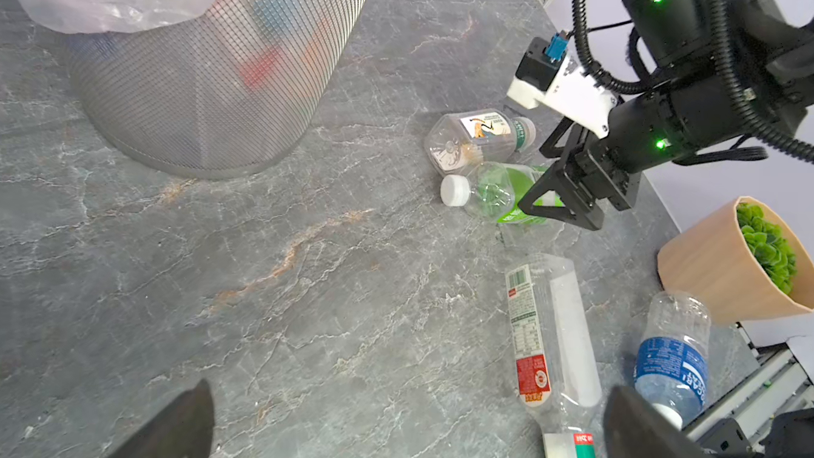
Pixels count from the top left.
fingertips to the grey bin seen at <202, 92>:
left: 13 centimeters, up: 1 centimeter, forward: 21 centimeters
